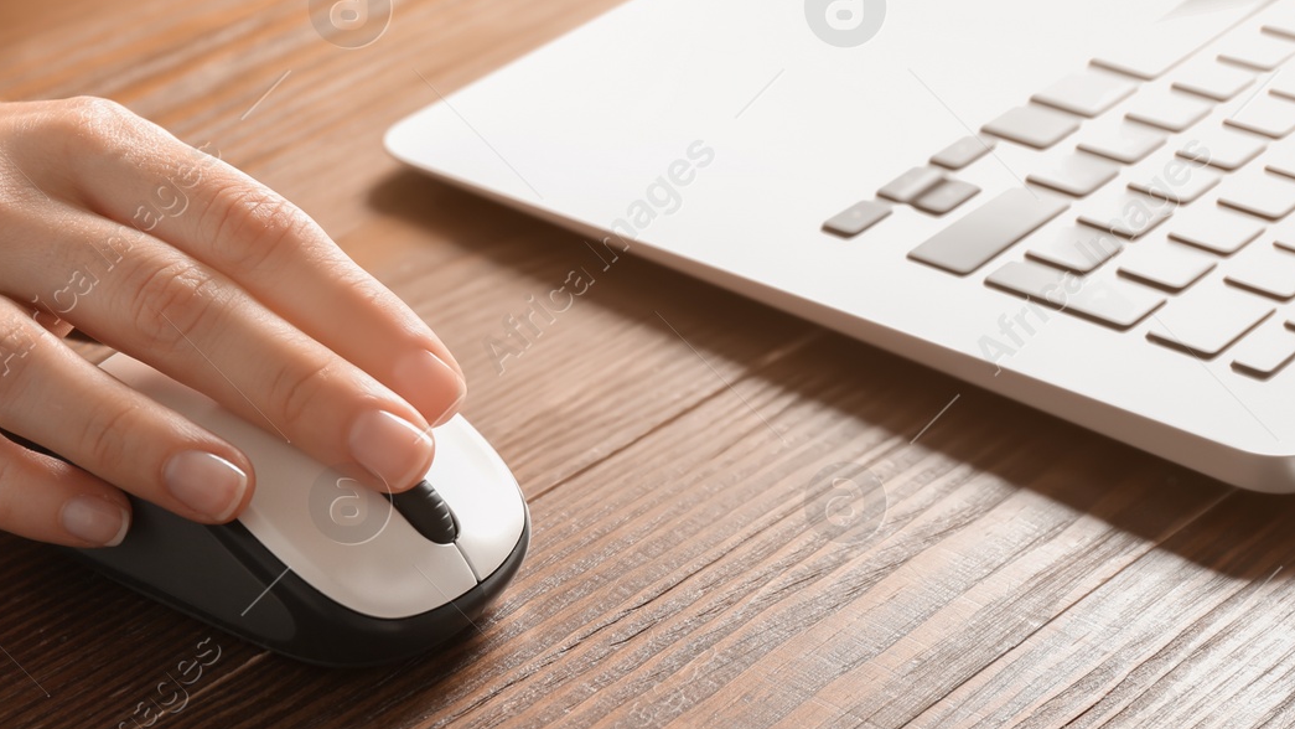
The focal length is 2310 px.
Query: What depth would a depth sensor at the camera report for the computer mouse at 327,543? Tell me briefly.
Result: That's 17.1 inches.
